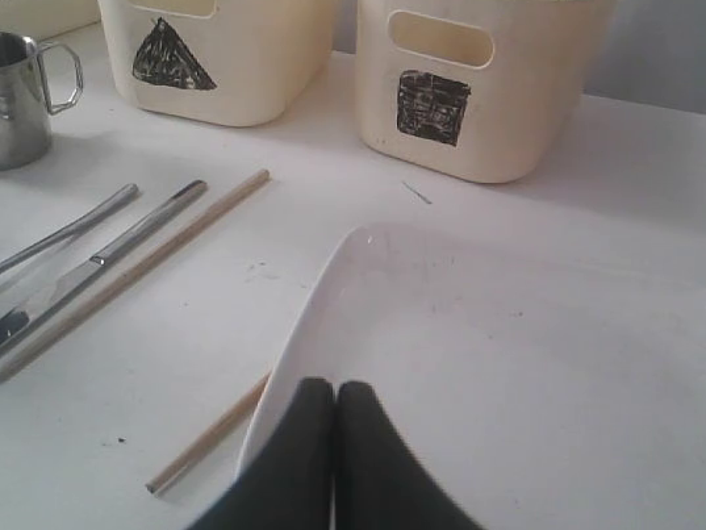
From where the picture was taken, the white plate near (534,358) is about 36.8 centimetres away.
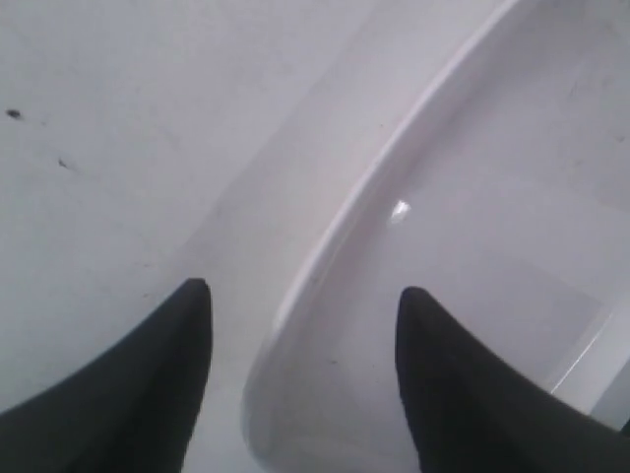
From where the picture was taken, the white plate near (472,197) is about 20.7 centimetres away.
